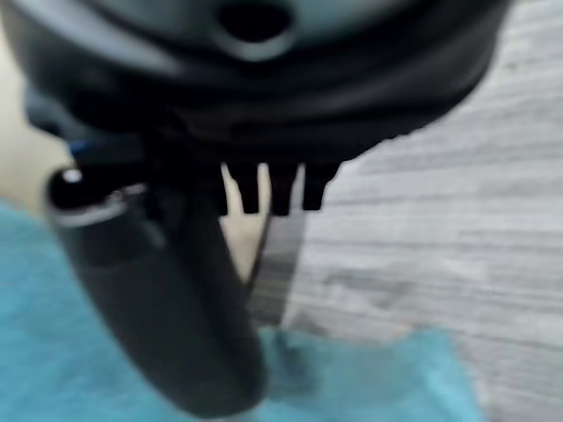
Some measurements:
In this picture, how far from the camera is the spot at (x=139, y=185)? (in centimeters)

6 centimeters

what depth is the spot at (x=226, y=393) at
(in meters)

0.09 meters

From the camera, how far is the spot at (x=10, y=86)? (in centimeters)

16 centimeters

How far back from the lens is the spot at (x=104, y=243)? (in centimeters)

6 centimeters

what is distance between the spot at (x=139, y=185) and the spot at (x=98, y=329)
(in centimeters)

11 centimeters

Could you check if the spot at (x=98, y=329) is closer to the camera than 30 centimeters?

Yes

